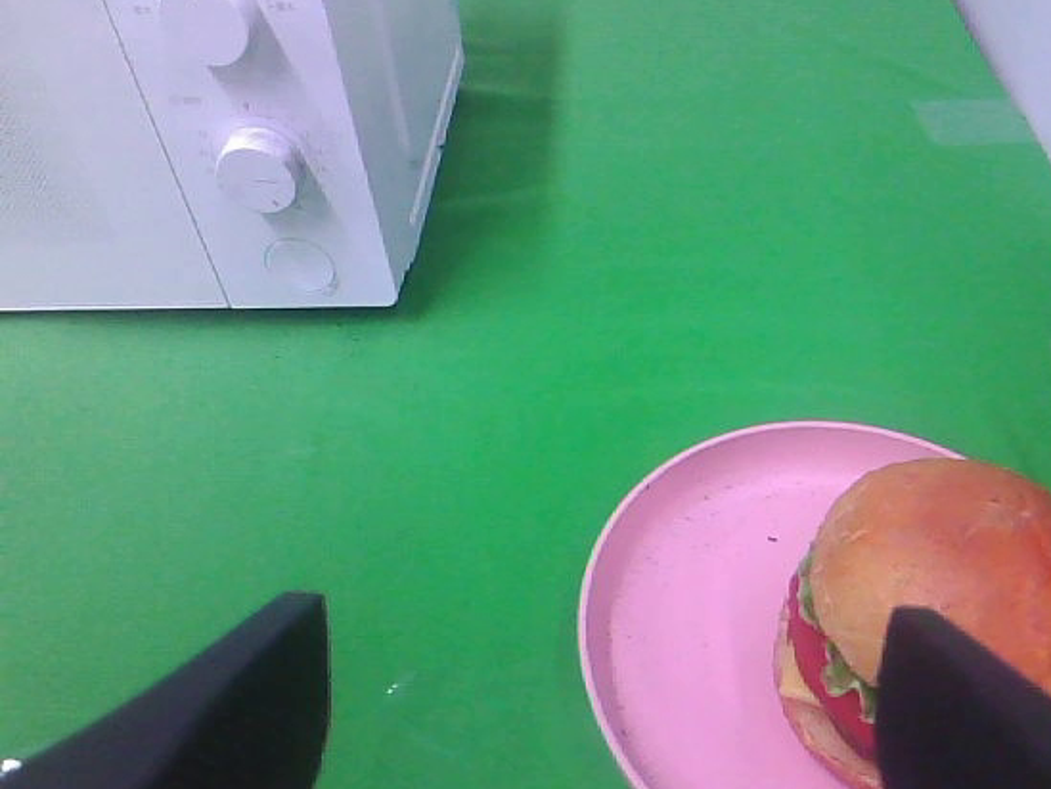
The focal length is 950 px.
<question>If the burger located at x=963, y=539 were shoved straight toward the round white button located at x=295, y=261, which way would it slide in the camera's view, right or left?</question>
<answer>left</answer>
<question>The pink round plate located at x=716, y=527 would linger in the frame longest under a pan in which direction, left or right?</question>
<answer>right</answer>
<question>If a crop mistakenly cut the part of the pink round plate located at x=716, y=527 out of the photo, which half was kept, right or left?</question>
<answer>left</answer>
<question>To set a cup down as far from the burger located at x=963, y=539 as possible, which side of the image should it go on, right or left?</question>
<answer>left</answer>
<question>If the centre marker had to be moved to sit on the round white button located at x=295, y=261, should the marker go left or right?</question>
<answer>left</answer>
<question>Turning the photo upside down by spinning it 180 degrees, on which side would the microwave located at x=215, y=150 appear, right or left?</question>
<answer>right</answer>
